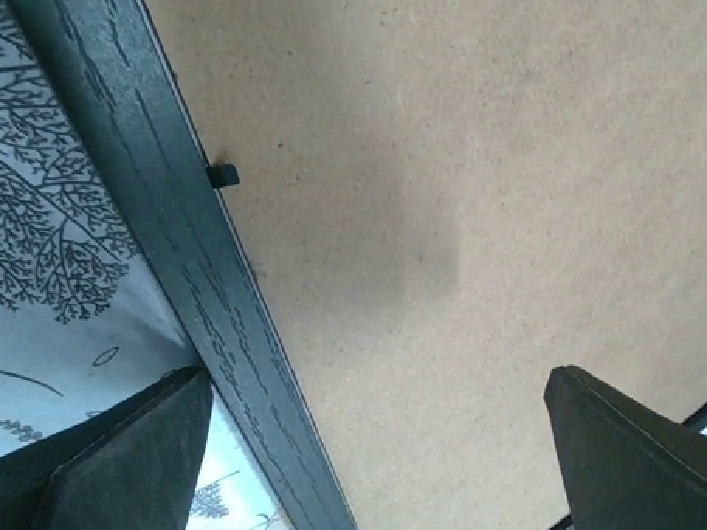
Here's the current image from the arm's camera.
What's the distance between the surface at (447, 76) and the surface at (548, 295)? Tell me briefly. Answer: Taking depth into account, the surface at (447, 76) and the surface at (548, 295) are 8.8 cm apart.
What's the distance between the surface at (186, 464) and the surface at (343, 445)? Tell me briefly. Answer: Taking depth into account, the surface at (186, 464) and the surface at (343, 445) are 6.2 cm apart.
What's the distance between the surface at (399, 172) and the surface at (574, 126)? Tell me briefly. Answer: Taking depth into account, the surface at (399, 172) and the surface at (574, 126) are 5.2 cm apart.
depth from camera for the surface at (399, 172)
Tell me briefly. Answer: The surface at (399, 172) lies at roughly 14.5 cm from the camera.
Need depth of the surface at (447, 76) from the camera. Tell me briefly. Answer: The estimated depth of the surface at (447, 76) from the camera is 13.7 cm.
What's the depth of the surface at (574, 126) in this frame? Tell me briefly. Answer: The estimated depth of the surface at (574, 126) from the camera is 16.5 cm.
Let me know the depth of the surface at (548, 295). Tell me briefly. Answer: Along the camera's viewing axis, the surface at (548, 295) is 19.9 cm out.
